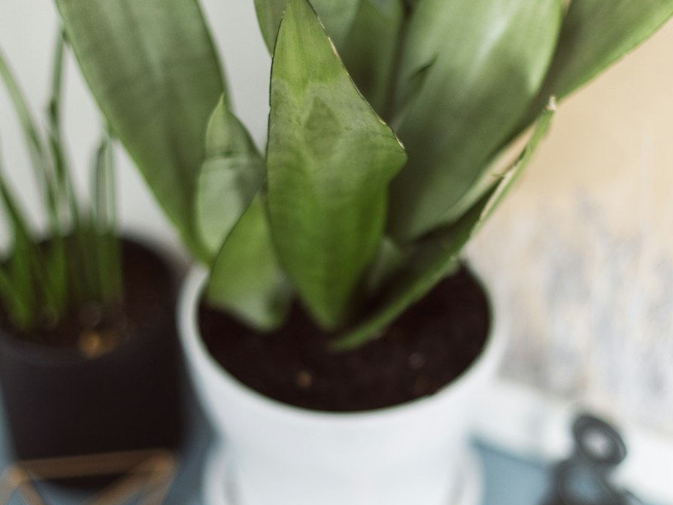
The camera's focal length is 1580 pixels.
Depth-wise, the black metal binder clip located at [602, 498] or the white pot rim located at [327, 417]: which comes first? It's the white pot rim.
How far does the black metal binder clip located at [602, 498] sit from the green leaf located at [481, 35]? 26.5cm
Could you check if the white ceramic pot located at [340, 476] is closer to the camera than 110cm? yes
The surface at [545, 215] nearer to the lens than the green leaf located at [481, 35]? no
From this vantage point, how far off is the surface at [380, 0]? The depth is 64.6cm.
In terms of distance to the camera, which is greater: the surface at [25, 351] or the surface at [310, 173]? the surface at [25, 351]
